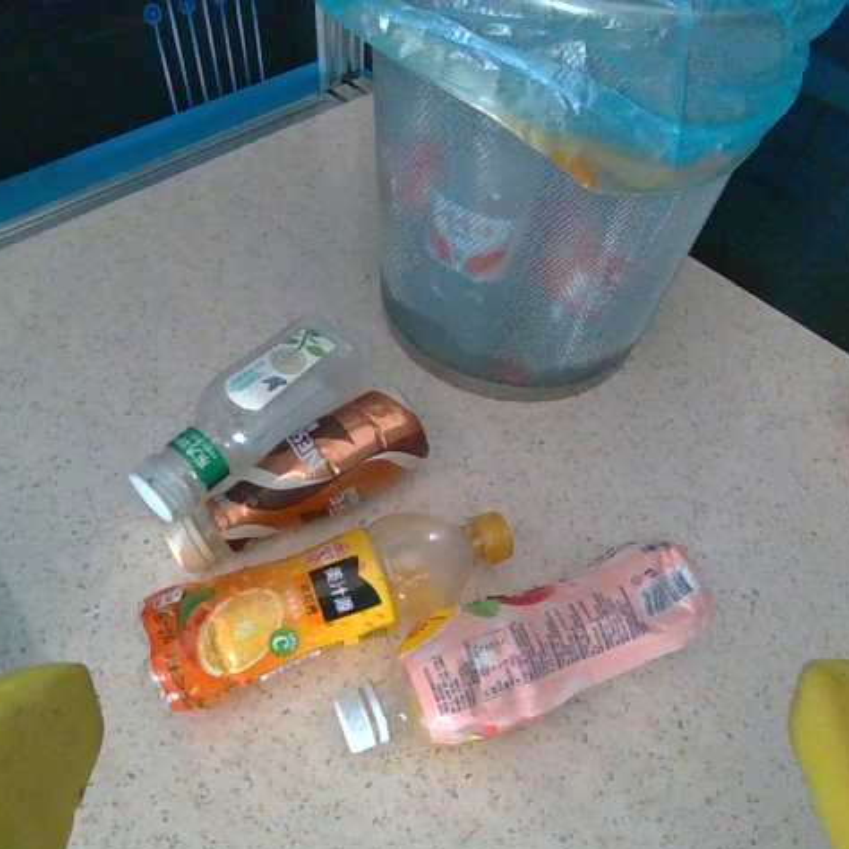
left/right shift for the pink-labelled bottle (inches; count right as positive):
1.0
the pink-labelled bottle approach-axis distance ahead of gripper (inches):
7.5
